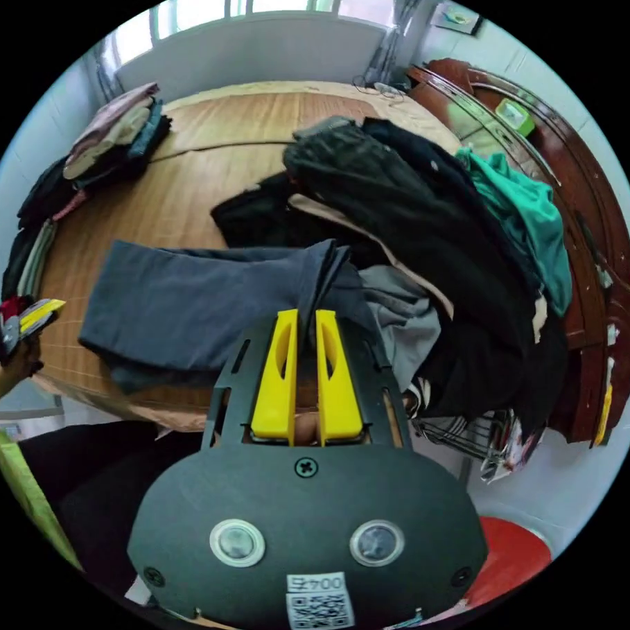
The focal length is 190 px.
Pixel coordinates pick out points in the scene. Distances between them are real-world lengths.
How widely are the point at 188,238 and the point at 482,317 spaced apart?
65.4 centimetres

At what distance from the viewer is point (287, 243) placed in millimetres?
374

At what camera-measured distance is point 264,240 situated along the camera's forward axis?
372 mm

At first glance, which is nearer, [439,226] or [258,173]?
[439,226]

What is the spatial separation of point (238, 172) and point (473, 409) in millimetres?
847

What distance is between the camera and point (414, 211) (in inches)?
12.04

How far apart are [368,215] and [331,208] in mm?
82

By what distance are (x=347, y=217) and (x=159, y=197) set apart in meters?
0.54

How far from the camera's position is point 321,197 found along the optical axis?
1.165 ft

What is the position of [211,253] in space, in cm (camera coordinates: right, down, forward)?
(-19.7, -11.9, 33.0)

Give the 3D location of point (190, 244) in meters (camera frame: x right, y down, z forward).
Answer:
(-0.283, -0.163, 0.372)

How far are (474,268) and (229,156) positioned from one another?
2.305ft

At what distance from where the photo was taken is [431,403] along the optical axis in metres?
0.33

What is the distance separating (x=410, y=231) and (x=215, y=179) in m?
0.52

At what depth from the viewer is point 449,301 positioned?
32.1 centimetres

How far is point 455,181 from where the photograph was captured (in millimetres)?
277

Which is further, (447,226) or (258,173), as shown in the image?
(258,173)

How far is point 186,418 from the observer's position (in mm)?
282

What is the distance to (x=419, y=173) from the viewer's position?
0.32 metres

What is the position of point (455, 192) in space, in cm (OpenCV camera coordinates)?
(28.4, -25.0, 28.7)
